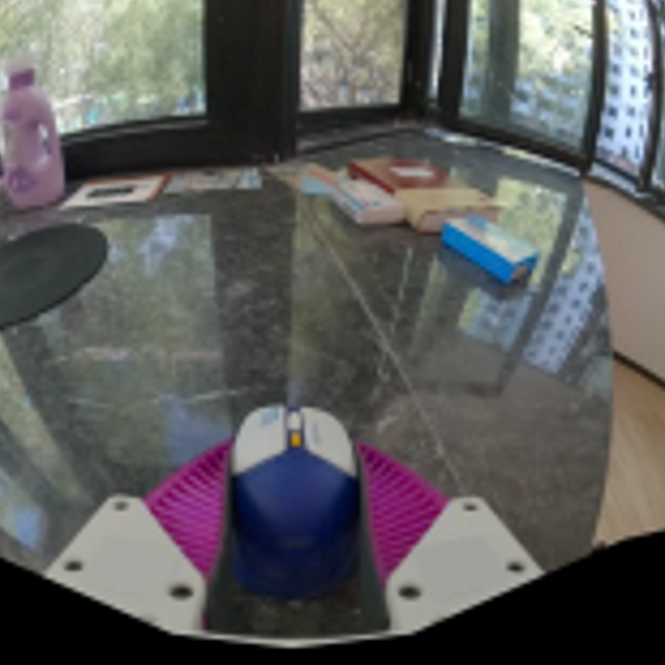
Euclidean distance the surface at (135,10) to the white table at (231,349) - Can't see any white table.
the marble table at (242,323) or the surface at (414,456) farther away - The marble table at (242,323).
